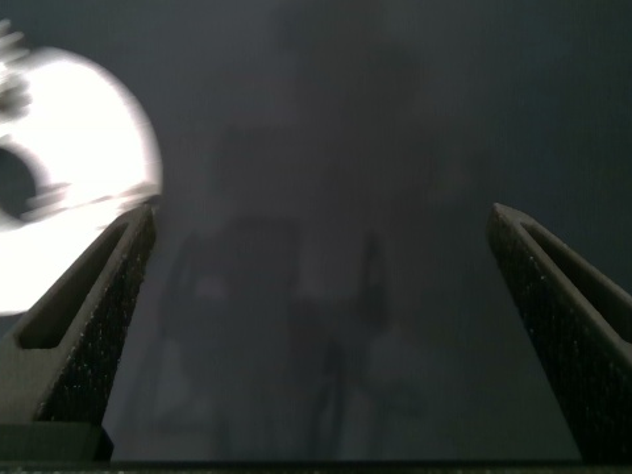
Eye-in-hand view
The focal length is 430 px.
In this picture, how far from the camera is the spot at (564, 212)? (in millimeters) 271 millimeters.
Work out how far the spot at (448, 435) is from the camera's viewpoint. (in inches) 10.5 inches.
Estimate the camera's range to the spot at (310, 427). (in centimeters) 25.4 centimeters.
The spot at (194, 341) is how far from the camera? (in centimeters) 24.2 centimeters.
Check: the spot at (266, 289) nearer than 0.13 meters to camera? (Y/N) N.
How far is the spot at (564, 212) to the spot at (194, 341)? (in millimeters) 235 millimeters.
